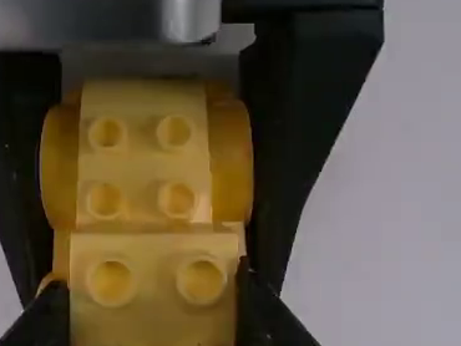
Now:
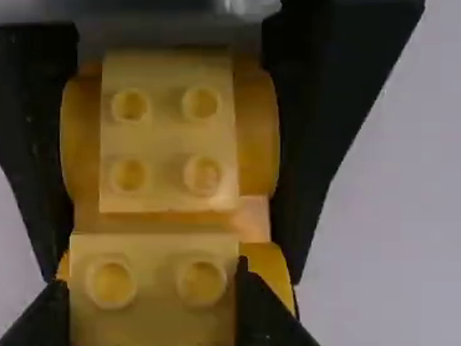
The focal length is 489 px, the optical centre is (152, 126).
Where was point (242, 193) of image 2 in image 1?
[217, 218]
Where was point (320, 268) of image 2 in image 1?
[298, 295]
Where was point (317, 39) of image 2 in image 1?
[284, 68]
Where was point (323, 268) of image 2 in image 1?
[300, 295]
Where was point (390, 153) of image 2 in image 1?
[364, 180]
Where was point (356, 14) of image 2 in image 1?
[321, 45]
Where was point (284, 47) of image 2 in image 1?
[257, 77]
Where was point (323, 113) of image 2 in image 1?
[292, 141]
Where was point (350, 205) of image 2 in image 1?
[326, 232]
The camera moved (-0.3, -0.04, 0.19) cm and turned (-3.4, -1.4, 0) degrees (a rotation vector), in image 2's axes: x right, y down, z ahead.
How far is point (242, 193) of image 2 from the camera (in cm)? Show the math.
In image 1: (217, 218)
Lens distortion: small
Corrected for the turn = (217, 218) rotated by (3.4, 1.4, 0) degrees = (229, 189)
Parallax in x = 229 − 242 = -13 px
Pixels from centre = 229 − 152 = 77 px
Depth = (focal length × move right − pixels from centre × move ahead) ÷ parallax = (489 × (-0.3) − 77 × 0.19) ÷ (-13) = (-146.7 − 14.63) ÷ (-13) = -161.33 ÷ (-13) = 12.4 cm
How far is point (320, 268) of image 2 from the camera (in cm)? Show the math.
In image 1: (298, 295)
Lens distortion: small
Corrected for the turn = (298, 295) rotated by (3.4, 1.4, 0) degrees = (308, 264)
Parallax in x = 308 − 320 = -12 px
Pixels from centre = 308 − 152 = 156 px
Depth = (focal length × move right − pixels from centre × move ahead) ÷ parallax = (489 × (-0.3) − 156 × 0.19) ÷ (-12) = (-146.7 − 29.64) ÷ (-12) = -176.34 ÷ (-12) = 14.7 cm
